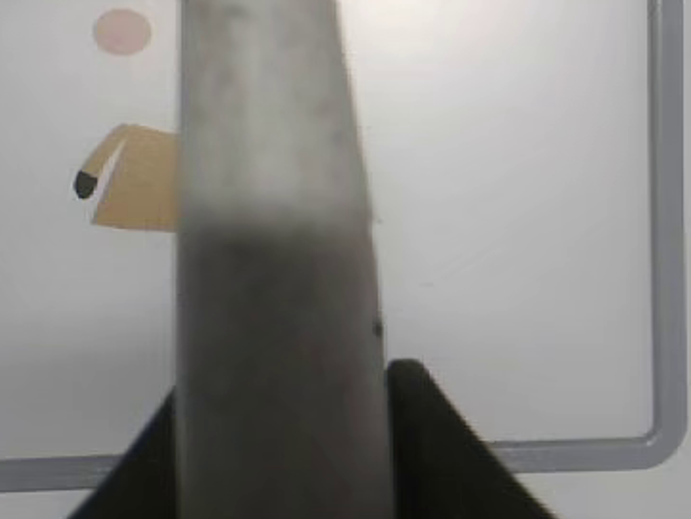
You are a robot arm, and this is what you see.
Is the surface at 67,44 at less than 40 centimetres from the camera? Write 1 for yes and 0 for no.
1
In the actual world, the surface at 79,50 is how far from the surface at 655,65? I need it in centimeters. Don't use digits.
fourteen centimetres
Looking at this photo, what's the depth of the surface at 376,123? I need it in centimeters. Don't use digits.
twenty-two centimetres
Depth estimate for the surface at 655,65, please. I need it in centimeters. Don't use digits.
twenty-two centimetres
